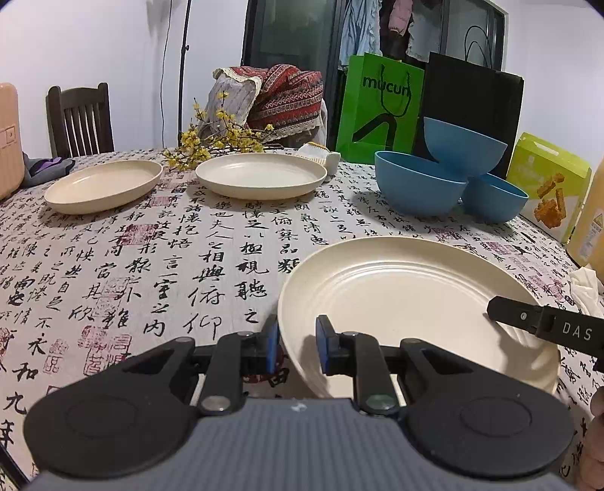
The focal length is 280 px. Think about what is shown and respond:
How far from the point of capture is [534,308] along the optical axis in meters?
0.143

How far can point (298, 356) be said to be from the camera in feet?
0.469

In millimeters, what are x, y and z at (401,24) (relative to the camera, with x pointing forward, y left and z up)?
(1925, -986, 2188)

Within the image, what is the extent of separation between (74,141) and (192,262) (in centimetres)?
93.4

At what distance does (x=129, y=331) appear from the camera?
0.162 m

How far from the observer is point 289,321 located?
15.9cm

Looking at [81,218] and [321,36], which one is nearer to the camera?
[81,218]

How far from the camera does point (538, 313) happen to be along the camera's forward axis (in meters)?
0.139

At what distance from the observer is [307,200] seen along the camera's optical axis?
39.2 centimetres

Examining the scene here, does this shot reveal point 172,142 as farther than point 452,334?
Yes

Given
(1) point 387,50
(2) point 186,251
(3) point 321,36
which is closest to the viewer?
(2) point 186,251

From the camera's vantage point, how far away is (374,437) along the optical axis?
1.86 inches

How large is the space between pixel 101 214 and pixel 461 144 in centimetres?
51.0

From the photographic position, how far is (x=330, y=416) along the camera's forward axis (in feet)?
0.180

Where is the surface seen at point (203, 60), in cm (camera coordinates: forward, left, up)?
(144.5, 62.3, 123.6)

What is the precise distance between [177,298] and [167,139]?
1.820m

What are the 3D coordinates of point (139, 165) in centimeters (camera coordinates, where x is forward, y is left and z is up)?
(41.9, 28.0, 15.0)

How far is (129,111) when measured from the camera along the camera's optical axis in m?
1.225

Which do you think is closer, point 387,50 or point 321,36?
point 321,36

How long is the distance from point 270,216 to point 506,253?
338 mm

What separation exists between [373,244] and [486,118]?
1.904ft

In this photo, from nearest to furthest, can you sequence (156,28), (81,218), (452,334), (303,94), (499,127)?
(452,334), (81,218), (499,127), (303,94), (156,28)

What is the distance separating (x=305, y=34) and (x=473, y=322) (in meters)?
2.209
